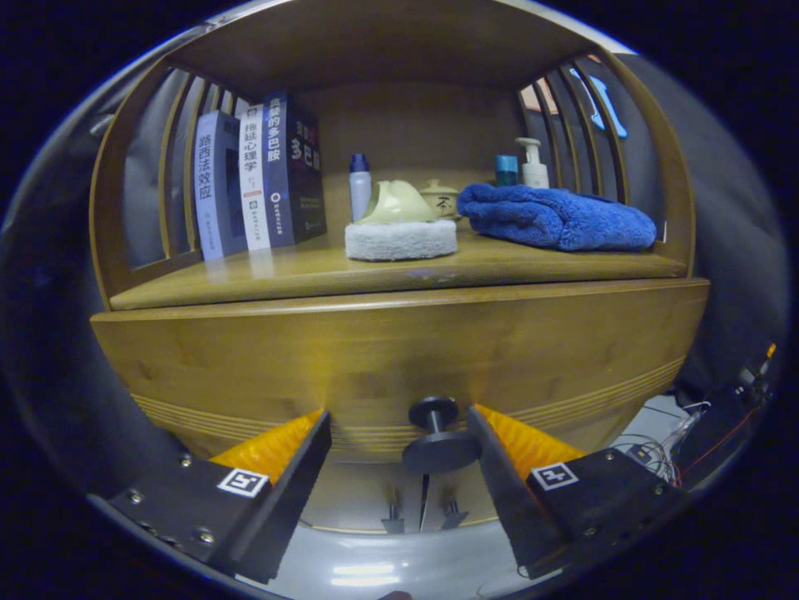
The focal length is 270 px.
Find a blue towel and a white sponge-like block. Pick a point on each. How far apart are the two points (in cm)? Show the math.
Blue towel: at (556, 219), depth ≈ 16.6 cm
White sponge-like block: at (375, 240), depth ≈ 16.1 cm
Difference in the image plane ≈ 13.3 cm
Depth difference = 16.6 − 16.1 = 0.5 cm
Distance = √(difference in the image plane² + depth difference²) = √(13.3² + 0.5²) = 13.3 cm
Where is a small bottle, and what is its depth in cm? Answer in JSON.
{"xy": [360, 184], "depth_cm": 34.8}
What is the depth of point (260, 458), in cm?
8.6
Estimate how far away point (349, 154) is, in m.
0.414
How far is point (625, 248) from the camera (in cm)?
18.0
